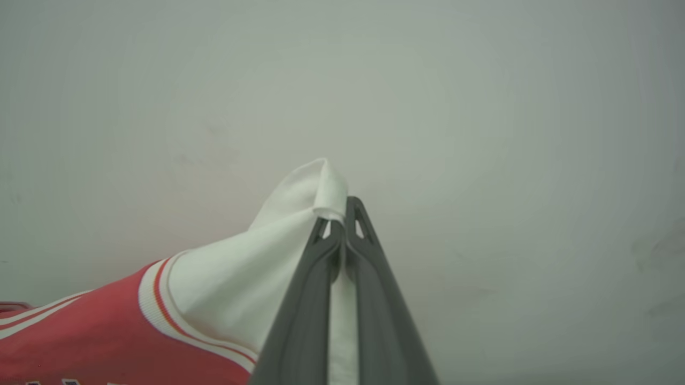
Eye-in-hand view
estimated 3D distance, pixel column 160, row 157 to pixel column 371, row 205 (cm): 21.1
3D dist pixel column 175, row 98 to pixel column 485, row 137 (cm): 27.8
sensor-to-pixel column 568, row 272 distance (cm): 27.1
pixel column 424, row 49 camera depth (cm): 20.7
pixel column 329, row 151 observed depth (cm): 24.0
